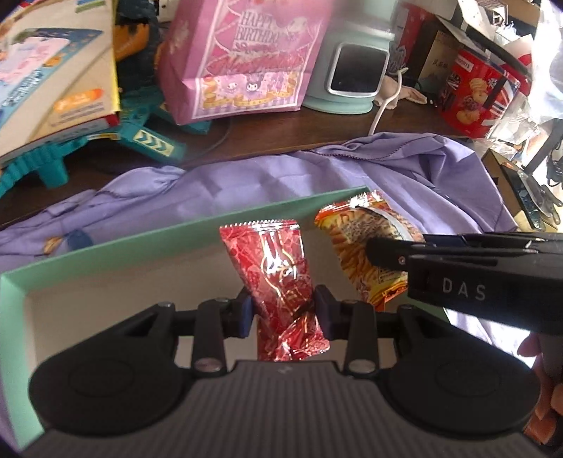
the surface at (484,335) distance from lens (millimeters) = 241
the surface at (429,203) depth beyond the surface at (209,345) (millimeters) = 280
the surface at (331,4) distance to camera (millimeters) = 257
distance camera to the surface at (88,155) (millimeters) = 271
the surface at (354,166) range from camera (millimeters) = 370
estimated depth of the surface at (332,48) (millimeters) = 334
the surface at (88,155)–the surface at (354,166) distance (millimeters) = 381
